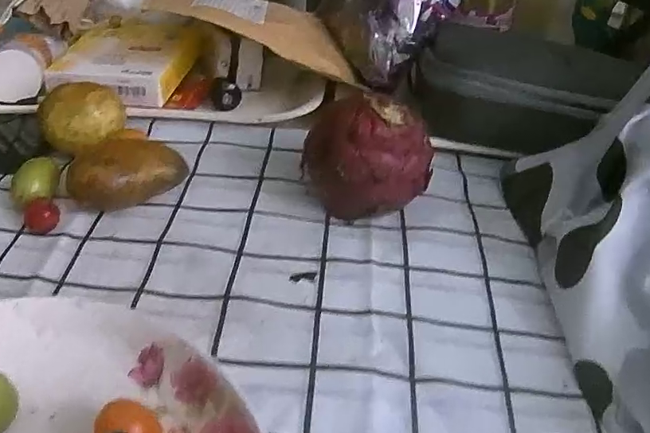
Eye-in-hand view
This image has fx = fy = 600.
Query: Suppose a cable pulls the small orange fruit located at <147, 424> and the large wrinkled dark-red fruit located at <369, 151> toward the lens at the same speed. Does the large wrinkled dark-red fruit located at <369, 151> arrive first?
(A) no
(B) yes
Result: (A) no
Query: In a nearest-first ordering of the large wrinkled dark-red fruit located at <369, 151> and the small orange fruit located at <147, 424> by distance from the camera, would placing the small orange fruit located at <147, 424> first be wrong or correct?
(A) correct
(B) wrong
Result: (A) correct
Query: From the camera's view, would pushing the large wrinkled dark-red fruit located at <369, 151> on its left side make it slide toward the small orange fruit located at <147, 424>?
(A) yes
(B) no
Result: (B) no
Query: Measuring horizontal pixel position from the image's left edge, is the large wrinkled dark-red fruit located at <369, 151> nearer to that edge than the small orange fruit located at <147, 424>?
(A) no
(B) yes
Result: (A) no
